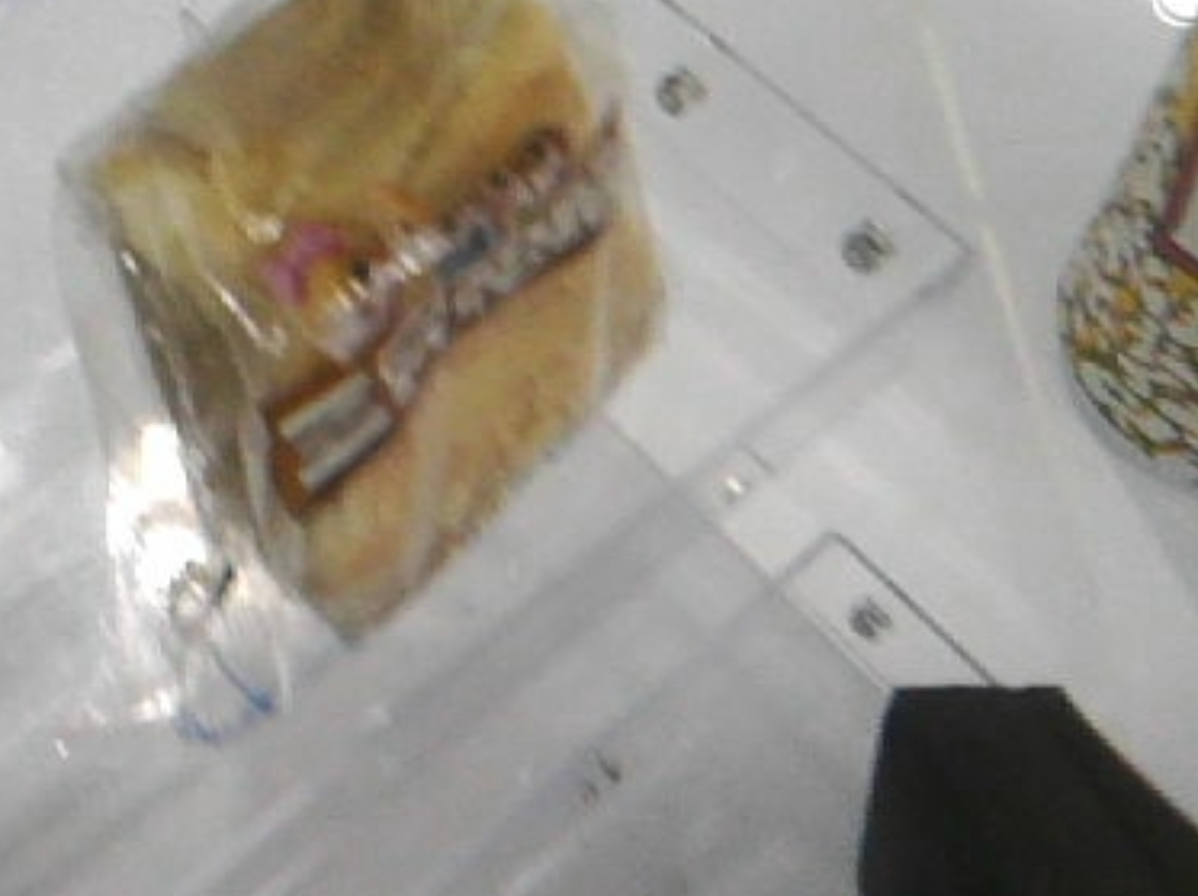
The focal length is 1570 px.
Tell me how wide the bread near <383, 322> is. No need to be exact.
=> 64 mm wide.
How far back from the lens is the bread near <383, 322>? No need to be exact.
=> Maybe 182 mm.
